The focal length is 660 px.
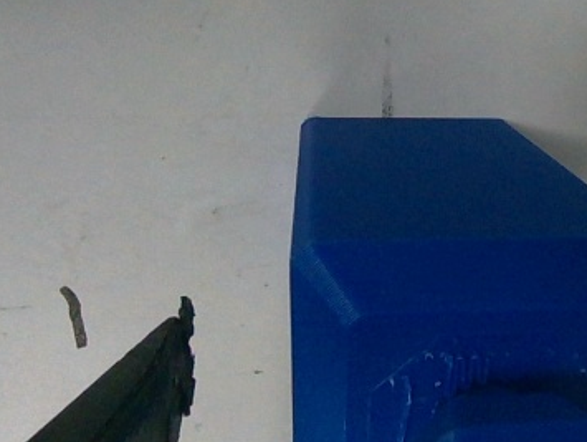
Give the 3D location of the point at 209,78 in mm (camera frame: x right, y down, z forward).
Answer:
(-17, -30, 139)

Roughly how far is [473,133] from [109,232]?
8.2 centimetres

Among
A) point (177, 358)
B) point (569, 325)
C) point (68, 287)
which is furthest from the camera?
point (68, 287)

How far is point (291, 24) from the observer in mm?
135

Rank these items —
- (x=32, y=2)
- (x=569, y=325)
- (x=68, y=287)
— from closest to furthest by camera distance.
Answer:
(x=569, y=325) < (x=32, y=2) < (x=68, y=287)

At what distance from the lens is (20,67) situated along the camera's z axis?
14.0cm

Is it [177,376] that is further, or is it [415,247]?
[177,376]

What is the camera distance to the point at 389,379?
0.249 ft

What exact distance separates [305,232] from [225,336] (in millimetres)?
84

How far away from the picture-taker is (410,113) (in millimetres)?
141

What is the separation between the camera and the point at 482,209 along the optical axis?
8.7cm

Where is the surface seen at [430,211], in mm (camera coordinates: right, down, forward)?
(18, -1, 87)

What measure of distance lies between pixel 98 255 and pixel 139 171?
2.2cm

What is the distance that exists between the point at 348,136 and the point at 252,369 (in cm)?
6.8

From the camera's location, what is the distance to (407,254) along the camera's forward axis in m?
0.076

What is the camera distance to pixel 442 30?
13.4 cm

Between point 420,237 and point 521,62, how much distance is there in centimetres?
7.7

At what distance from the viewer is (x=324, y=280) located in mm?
76

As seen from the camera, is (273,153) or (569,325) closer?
(569,325)

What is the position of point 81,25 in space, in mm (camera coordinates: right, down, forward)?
(-42, -39, 136)

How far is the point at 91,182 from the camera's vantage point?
0.148 meters

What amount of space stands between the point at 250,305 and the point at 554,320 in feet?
0.308

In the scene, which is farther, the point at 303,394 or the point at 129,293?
the point at 129,293
